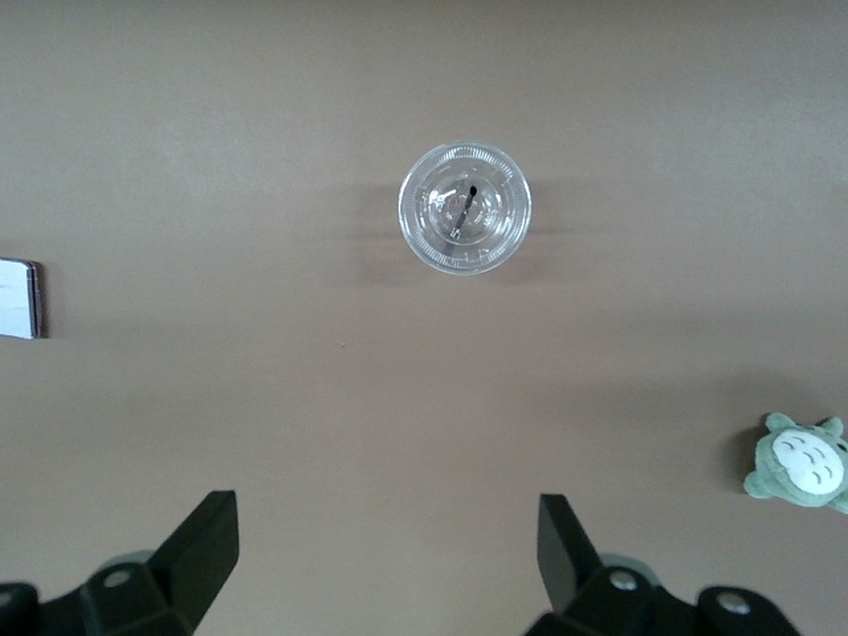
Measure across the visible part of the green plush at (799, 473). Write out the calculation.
True size ≈ 7.8 cm
Edges: (795, 502), (807, 425)
Size in pixels = √((807 - 795)² + (502 - 425)²) = 78 px
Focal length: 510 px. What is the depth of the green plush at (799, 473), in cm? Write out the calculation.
Distance = focal length × true size / size in pixels = 510 × 7.8 / 78 = 51.0 cm
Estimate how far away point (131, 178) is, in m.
0.54
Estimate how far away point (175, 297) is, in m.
0.56
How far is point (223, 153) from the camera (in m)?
0.53
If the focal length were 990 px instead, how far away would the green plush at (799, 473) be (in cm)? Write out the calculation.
Distance = focal length × true size / size in pixels = 990 × 7.8 / 78 = 99.0 cm
